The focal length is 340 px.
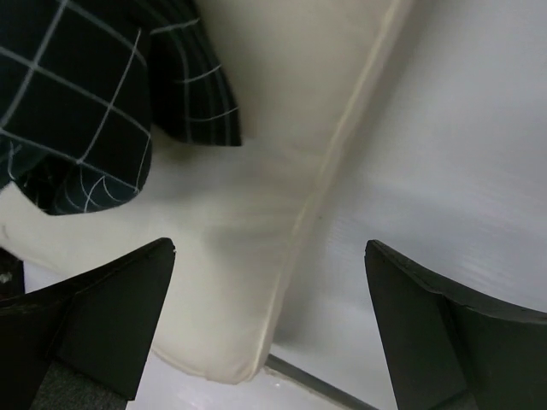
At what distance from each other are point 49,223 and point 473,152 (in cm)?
26.8

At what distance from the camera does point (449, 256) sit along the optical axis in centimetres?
21.2

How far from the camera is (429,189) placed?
0.676 ft

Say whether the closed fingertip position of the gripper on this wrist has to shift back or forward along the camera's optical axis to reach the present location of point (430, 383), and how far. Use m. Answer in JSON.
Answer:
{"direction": "back", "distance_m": 0.064}

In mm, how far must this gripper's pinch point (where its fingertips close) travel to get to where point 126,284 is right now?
62

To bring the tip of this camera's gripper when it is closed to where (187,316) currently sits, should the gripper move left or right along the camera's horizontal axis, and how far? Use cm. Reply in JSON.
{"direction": "left", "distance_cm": 5.2}

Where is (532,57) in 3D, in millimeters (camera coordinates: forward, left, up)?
(172, -131, 75)

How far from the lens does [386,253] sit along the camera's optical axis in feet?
0.401

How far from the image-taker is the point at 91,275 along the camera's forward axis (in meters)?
0.099

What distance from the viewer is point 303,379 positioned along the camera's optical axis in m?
0.280

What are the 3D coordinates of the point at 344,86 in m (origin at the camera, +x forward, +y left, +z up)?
(0.150, -0.028, 0.052)

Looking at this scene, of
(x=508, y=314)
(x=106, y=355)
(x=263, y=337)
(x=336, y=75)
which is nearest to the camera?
(x=508, y=314)

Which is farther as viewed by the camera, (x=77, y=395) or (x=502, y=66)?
(x=502, y=66)

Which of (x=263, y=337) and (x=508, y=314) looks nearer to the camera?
(x=508, y=314)

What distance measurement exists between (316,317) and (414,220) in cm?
10.7

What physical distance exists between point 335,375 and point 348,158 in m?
0.175

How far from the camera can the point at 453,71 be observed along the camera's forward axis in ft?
0.609

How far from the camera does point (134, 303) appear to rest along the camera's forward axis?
111 millimetres

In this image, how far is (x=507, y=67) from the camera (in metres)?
0.177

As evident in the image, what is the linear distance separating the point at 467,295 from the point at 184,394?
0.337 metres

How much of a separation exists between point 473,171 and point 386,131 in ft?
0.180

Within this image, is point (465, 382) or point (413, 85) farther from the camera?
point (413, 85)

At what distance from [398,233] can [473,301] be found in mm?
143

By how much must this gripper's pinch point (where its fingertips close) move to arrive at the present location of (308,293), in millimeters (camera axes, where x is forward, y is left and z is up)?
(108, -27, -50)

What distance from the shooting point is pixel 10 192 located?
221 mm

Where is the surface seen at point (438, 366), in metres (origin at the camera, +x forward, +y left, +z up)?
(0.080, -0.038, -0.040)

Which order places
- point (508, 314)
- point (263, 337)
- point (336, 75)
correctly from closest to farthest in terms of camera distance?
1. point (508, 314)
2. point (336, 75)
3. point (263, 337)
